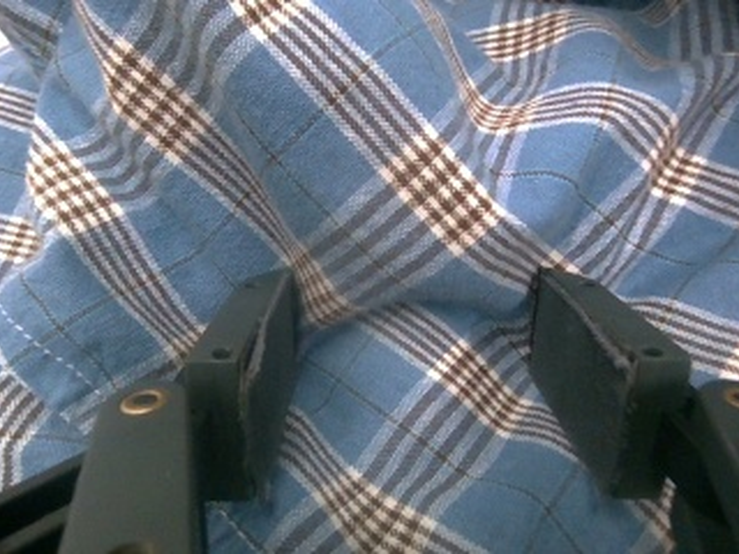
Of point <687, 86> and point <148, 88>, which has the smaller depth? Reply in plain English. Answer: Point <148, 88>, it seems.
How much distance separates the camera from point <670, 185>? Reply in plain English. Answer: 113 millimeters.
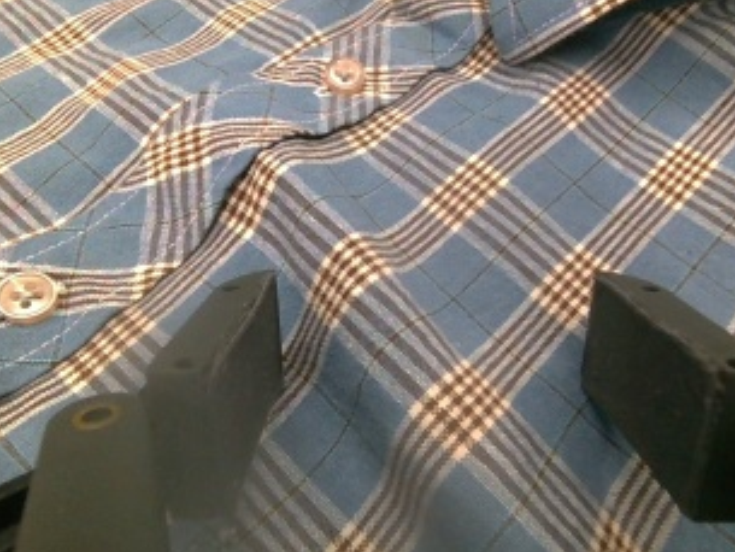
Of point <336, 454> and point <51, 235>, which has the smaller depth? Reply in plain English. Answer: Point <336, 454>, it seems.
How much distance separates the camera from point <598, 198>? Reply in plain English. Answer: 131 millimeters.
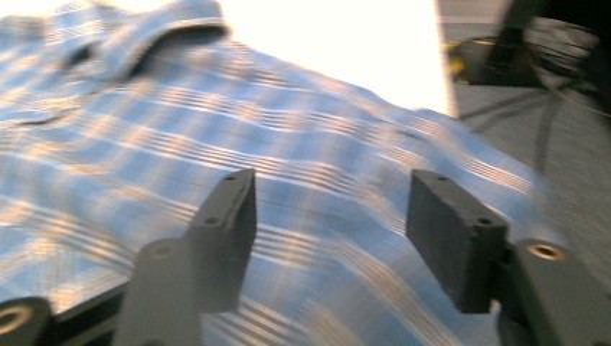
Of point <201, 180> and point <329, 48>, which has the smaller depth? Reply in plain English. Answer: Point <201, 180>, it seems.
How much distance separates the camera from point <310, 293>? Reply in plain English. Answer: 150 millimeters.
